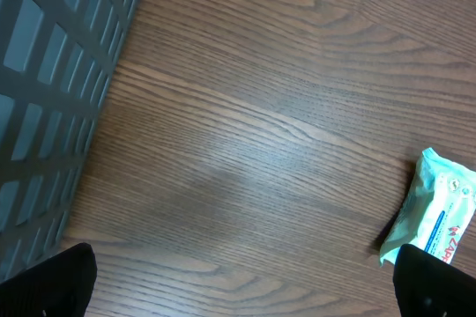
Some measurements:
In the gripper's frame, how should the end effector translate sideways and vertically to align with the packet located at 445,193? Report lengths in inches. right: 7.8 in, then down: 3.1 in
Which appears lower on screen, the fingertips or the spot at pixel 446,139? the fingertips
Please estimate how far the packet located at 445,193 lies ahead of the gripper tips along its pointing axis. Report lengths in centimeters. around 16.1 cm
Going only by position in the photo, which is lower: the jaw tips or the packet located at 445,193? the jaw tips
